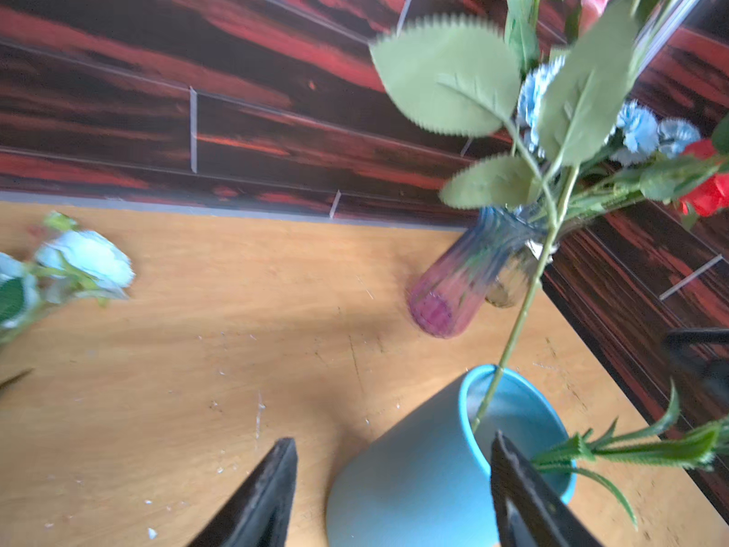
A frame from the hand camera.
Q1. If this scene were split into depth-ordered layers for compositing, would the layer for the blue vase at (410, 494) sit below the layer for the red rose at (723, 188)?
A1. no

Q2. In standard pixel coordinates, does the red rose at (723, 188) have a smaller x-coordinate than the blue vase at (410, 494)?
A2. no

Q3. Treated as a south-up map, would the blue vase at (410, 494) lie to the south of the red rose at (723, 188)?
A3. no

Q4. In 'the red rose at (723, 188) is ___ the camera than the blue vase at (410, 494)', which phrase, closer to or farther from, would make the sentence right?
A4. farther from

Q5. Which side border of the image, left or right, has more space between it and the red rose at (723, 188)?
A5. left

